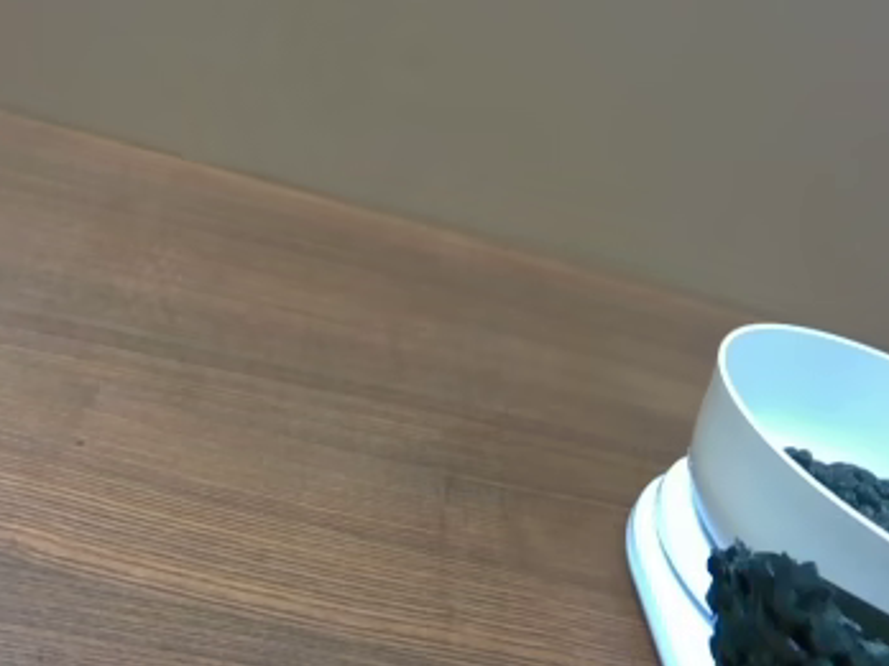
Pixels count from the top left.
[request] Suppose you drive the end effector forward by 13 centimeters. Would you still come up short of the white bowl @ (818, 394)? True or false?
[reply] true
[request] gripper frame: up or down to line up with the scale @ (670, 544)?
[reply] To aim directly at the scale @ (670, 544), the end effector must shift, in its own frame, down.
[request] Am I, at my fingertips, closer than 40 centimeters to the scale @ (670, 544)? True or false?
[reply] true
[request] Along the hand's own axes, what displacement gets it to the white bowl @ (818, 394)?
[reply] It's 22.1 centimeters to the right, 13.9 centimeters down and 25.6 centimeters forward.
